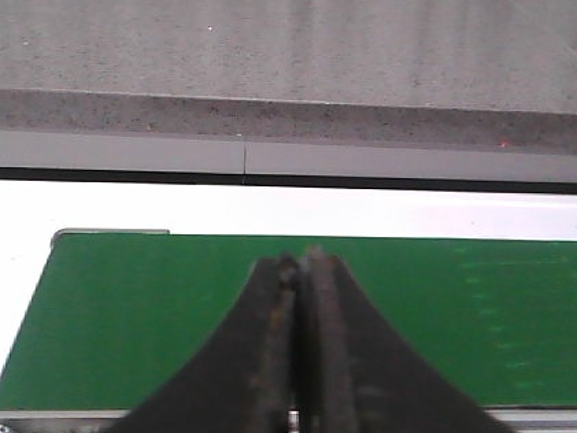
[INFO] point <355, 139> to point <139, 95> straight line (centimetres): 20.5
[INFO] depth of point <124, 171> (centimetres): 65.9
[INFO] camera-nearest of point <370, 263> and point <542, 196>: point <370, 263>
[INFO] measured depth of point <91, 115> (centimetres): 61.0
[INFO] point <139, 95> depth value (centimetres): 59.9
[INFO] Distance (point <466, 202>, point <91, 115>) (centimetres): 36.8
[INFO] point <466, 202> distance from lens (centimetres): 66.3
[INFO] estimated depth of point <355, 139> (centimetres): 63.4
